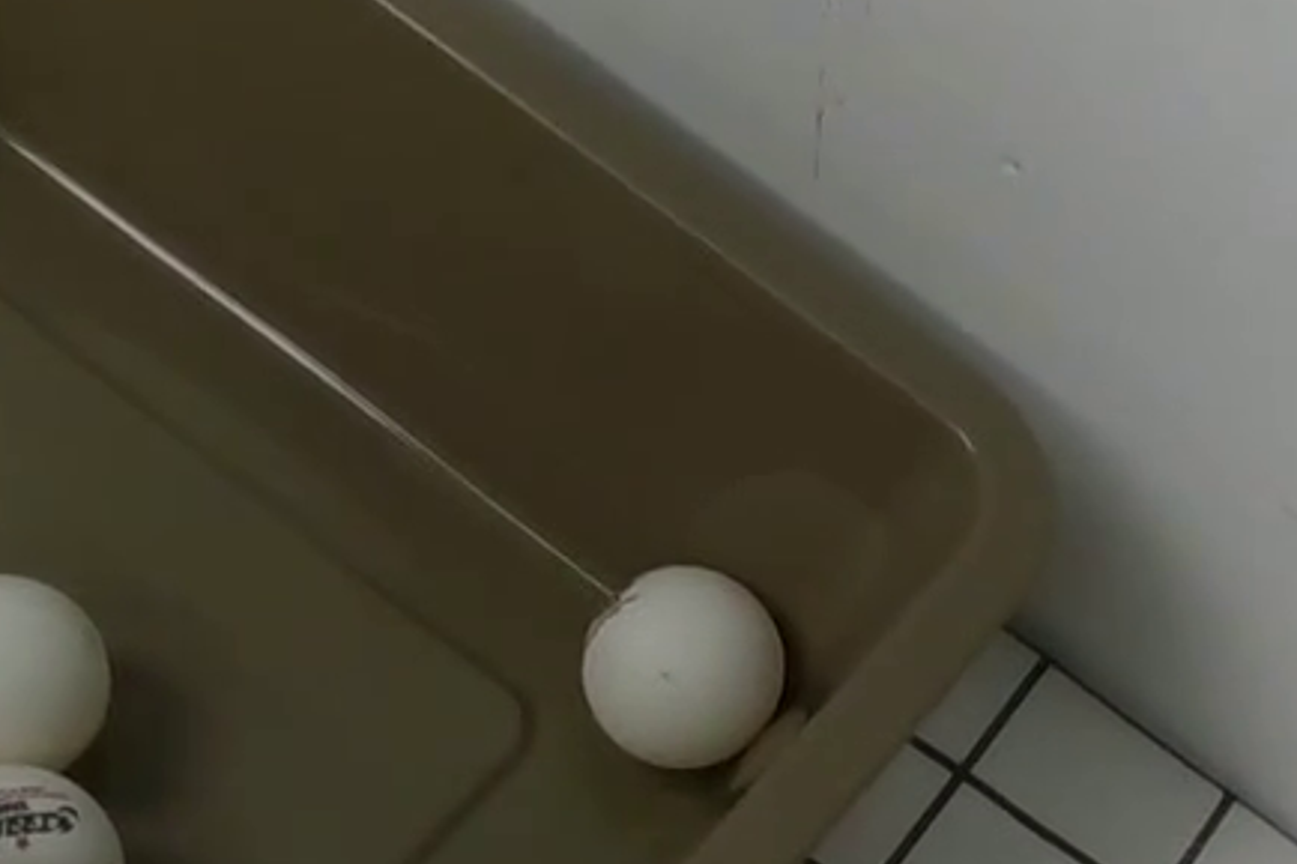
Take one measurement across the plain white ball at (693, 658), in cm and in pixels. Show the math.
Actual size ≈ 3.9 cm
Endpoints: (619, 746), (749, 593)
Apparent size = √((749 − 619)² + (746 − 593)²) = 201 px
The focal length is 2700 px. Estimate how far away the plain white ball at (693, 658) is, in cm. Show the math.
Distance from the camera = focal length × actual size ÷ apparent size = 2700 × 3.9 ÷ 201 = 52.4 cm
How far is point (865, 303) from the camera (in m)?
0.508
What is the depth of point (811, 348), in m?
0.508
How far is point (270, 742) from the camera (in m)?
0.540
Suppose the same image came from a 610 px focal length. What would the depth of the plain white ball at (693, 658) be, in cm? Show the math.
Distance from the camera = focal length × actual size ÷ apparent size = 610 × 3.9 ÷ 201 = 11.8 cm
